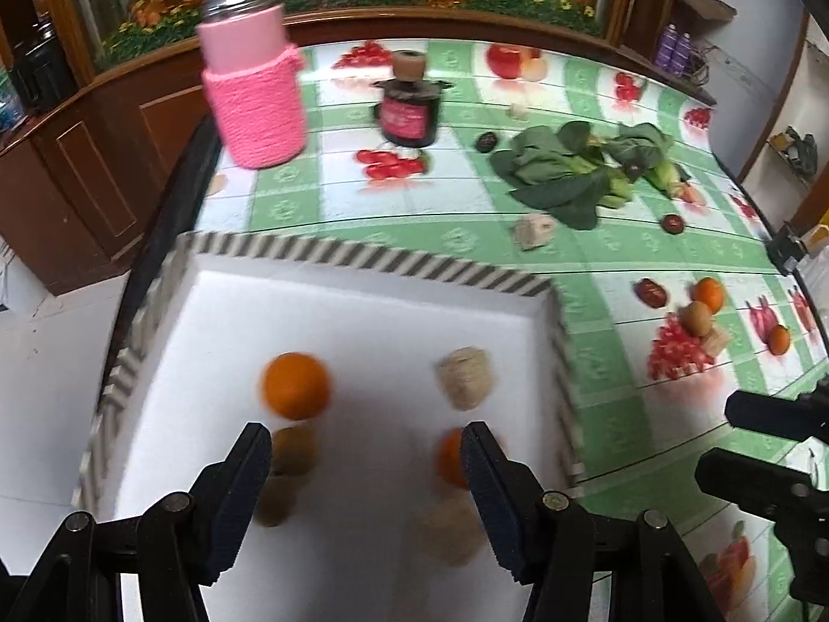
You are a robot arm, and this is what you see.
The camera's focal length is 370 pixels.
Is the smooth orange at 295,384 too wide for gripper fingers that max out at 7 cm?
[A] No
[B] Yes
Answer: A
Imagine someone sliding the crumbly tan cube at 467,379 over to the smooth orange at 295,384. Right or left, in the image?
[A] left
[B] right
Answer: A
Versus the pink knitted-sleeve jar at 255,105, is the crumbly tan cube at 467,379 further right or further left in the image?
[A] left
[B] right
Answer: B
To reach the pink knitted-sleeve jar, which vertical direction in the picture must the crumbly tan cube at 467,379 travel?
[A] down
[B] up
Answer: B
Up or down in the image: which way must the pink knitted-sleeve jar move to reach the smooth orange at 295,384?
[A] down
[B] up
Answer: A
